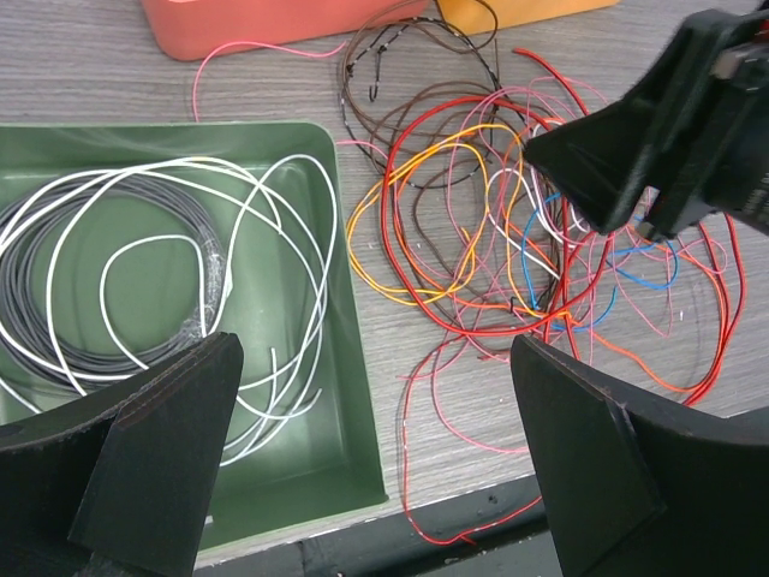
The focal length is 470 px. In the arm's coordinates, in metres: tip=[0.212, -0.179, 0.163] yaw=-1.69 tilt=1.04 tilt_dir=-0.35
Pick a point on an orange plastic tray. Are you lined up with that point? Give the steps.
Orange plastic tray: pixel (188, 27)
Where the gripper would land, going straight down: (292, 348)
Offset right in the picture ~ -0.064 m
Offset up in the picture ~ 0.165 m
Picture right, in the arm's axes = (cos(yaw), sin(yaw)) = (cos(-1.69), sin(-1.69)) = (-0.119, -0.993)
Picture up, in the arm's axes = (-sin(yaw), cos(yaw)) = (0.993, -0.119)
Move = offset right * picture right + offset up * picture up = -0.064 * (-0.119, -0.993) + 0.165 * (0.993, -0.119) = (0.171, 0.044) m
New position = tip + move = (0.212, -0.179) + (0.171, 0.044) = (0.383, -0.135) m
Distance to move = sqrt(0.171**2 + 0.044**2) = 0.177 m
Lined up (within 0.02 m)? 0.177 >= 0.02, so no
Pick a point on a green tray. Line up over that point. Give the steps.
Green tray: pixel (319, 469)
Where the gripper would land, going straight down: (292, 348)
Offset right in the picture ~ 0.018 m
Offset up in the picture ~ -0.071 m
Picture right, in the arm's axes = (cos(yaw), sin(yaw)) = (cos(-1.69), sin(-1.69)) = (-0.119, -0.993)
Picture up, in the arm's axes = (-sin(yaw), cos(yaw)) = (0.993, -0.119)
Move = offset right * picture right + offset up * picture up = 0.018 * (-0.119, -0.993) + (-0.071) * (0.993, -0.119) = (-0.073, -0.009) m
New position = tip + move = (0.212, -0.179) + (-0.073, -0.009) = (0.139, -0.188) m
Distance to move = sqrt((-0.073)**2 + (-0.009)**2) = 0.074 m
Already lined up (within 0.02 m)? 0.074 >= 0.02, so no
